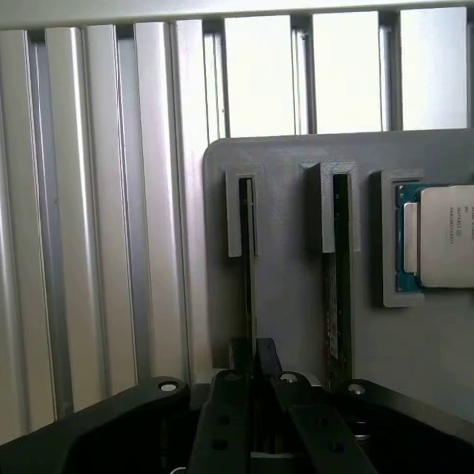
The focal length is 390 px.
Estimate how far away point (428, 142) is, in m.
0.168
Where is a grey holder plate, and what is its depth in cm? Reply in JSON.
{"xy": [288, 326], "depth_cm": 17.2}
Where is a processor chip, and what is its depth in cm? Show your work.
Position in the image: (461, 235)
Opposite edges: (464, 289), (467, 185)
Span in pixels = √((467 - 464)² + (289 - 185)²) = 104 px
Real span ≈ 4.2 cm
Depth = focal length · real span / span in pixels = 390 · 4.2 / 104 = 15.8 cm
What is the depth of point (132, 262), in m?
0.180
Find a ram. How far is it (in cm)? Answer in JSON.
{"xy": [246, 252], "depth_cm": 15.7}
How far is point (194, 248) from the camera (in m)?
0.178
